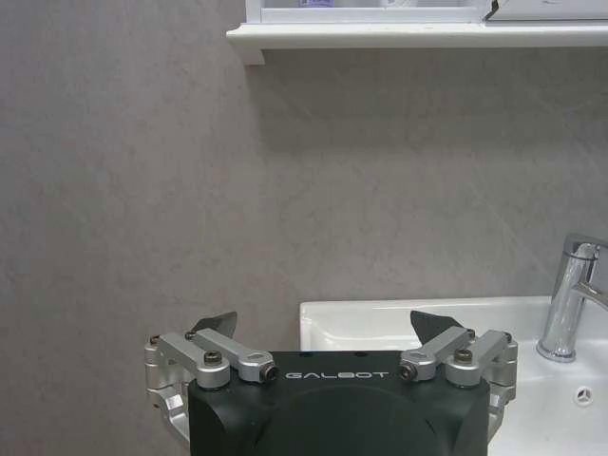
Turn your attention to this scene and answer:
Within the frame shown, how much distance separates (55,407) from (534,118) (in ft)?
3.073

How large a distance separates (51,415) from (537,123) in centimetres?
95.5

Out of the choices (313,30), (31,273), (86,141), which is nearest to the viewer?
(313,30)

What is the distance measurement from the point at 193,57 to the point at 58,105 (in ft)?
0.704

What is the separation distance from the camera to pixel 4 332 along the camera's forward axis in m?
0.630

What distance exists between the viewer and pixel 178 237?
0.594 metres

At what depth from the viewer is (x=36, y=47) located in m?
0.528

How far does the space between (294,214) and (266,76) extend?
207 mm

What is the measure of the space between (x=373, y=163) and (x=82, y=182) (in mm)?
450

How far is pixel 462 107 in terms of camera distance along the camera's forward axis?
55.1 cm

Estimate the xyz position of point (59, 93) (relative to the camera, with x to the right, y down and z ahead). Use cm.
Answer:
(-36.2, -20.4, 54.2)

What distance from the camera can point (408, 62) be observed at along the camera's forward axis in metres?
0.535

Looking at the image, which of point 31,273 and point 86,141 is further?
point 31,273

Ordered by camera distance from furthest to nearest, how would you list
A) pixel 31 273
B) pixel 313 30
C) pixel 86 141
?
pixel 31 273 → pixel 86 141 → pixel 313 30

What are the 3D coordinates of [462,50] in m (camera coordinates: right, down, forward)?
(0.224, -0.262, 0.532)

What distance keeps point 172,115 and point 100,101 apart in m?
0.107

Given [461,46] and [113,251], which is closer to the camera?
[461,46]

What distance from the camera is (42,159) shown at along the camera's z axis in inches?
22.20

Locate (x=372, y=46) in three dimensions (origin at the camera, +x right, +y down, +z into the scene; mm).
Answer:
(78, -218, 434)

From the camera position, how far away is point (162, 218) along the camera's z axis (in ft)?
1.923

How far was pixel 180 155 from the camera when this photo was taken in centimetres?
56.4

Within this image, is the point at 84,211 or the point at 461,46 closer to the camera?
the point at 461,46

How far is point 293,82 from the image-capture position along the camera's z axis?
1.772 feet
